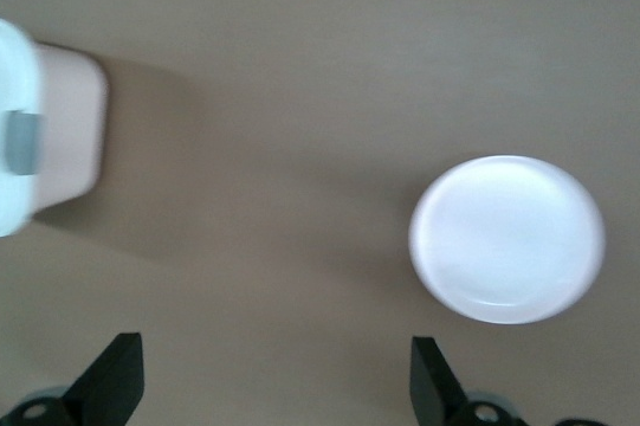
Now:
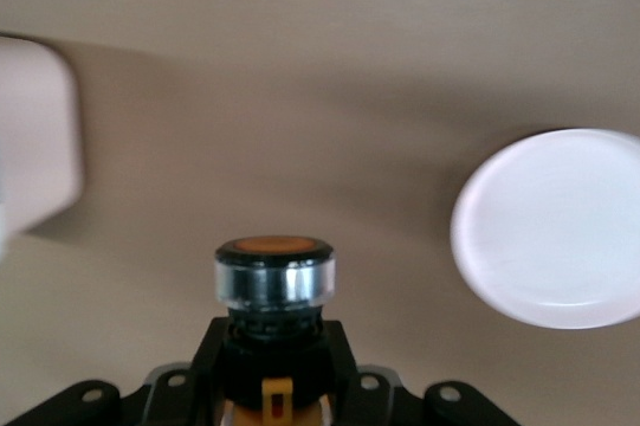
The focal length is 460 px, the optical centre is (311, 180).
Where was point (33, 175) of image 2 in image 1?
[63, 160]
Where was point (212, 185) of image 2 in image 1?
[213, 186]
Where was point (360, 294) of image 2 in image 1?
[330, 289]
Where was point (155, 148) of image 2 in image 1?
[168, 151]
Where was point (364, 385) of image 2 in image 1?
on the gripper
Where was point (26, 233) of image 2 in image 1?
[36, 220]
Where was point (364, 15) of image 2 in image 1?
[353, 57]
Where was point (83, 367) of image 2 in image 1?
[66, 353]
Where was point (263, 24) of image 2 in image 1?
[272, 57]
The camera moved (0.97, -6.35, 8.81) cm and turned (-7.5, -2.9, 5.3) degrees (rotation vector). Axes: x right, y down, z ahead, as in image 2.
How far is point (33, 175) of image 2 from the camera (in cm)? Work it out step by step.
Match in image 1: (63, 160)
Lens distortion: small
Without the rotation = (63, 160) rotated by (7.5, 2.9, -5.3) degrees = (86, 122)
Parallax in x = 86 − 33 = 53 px
Pixels from centre = 86 − 311 = -225 px
Depth = (focal length × move right − pixels from centre × move ahead) / parallax = (460 × 0.97 − (-225) × 8.81) / 53 = (446.2 − (-1982.25)) / 53 = 2428.45 / 53 = 45.8 cm
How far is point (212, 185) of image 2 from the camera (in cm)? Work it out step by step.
Match in image 1: (213, 186)
Lens distortion: small
Without the rotation = (213, 186) rotated by (7.5, 2.9, -5.3) degrees = (235, 134)
Parallax in y = 134 − 185 = -51 px
Pixels from centre = 134 − 180 = -46 px
Depth = (focal length × move down − pixels from centre × move ahead) / parallax = (460 × (-6.35) − (-46) × 8.81) / (-51) = (-2921 − (-405.26)) / (-51) = -2515.74 / (-51) = 49.3 cm
